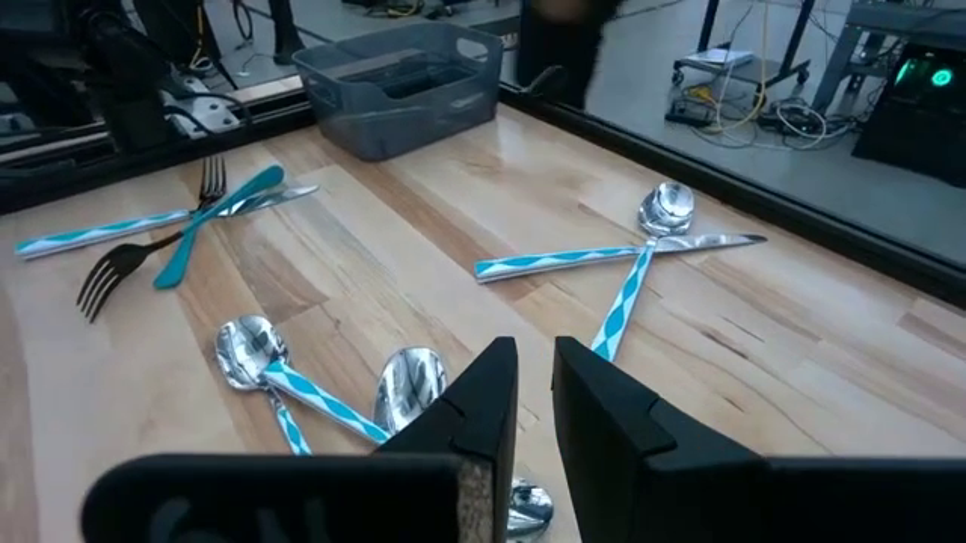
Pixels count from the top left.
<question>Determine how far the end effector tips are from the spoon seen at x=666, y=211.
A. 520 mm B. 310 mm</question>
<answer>B</answer>
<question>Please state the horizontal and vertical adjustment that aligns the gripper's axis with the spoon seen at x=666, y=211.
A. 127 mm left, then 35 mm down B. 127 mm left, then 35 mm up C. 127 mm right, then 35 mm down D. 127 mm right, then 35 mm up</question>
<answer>C</answer>
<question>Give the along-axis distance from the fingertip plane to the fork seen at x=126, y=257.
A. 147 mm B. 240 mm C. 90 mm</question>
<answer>B</answer>
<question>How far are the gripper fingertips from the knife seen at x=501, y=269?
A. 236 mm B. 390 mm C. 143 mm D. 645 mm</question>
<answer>A</answer>
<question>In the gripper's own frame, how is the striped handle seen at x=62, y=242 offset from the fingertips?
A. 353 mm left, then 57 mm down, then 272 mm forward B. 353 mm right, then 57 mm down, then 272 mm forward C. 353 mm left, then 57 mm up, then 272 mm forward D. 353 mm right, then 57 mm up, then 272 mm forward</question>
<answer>A</answer>
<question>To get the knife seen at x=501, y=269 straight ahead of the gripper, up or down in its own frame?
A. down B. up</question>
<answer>A</answer>
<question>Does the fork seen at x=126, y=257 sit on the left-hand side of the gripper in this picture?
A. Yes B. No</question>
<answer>A</answer>
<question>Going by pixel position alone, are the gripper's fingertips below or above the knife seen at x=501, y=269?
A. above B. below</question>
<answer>B</answer>
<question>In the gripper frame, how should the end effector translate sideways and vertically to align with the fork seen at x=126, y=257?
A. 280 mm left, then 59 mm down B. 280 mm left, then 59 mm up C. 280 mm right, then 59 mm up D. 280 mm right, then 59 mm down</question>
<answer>A</answer>
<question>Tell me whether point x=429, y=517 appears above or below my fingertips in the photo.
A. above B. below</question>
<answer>B</answer>
